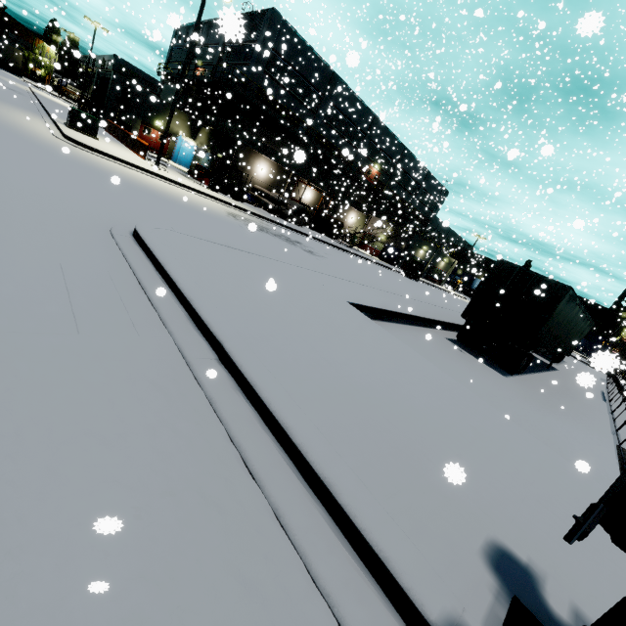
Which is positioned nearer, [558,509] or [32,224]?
[558,509]

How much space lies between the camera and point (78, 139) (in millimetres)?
15195

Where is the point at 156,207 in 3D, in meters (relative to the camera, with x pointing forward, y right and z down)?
(10.59, -5.28, -3.56)

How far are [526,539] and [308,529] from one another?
2.41 m

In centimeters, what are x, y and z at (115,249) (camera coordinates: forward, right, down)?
(580, -365, -117)

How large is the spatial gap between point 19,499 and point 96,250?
4.60 m

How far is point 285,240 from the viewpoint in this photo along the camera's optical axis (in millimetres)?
18078

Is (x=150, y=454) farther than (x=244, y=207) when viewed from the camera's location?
No

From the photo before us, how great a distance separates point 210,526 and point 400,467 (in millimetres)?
1989

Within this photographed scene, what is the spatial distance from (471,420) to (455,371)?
466cm

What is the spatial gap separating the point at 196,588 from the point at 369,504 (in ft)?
4.51

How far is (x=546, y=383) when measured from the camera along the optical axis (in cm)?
1516

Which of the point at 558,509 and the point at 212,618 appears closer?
the point at 212,618

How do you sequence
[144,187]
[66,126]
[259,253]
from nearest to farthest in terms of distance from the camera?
[259,253] < [144,187] < [66,126]

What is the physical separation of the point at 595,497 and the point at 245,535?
18.4 feet

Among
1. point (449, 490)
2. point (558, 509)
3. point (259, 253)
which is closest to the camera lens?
point (449, 490)

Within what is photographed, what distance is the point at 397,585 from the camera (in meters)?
2.17

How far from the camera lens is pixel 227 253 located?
8133 mm

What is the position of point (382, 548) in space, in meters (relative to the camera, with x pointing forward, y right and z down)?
(2.29, 0.51, 1.72)

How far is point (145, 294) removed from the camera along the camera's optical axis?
4.75 metres

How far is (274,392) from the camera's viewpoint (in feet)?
11.2

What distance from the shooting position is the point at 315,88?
104ft

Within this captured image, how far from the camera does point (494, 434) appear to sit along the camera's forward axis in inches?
206
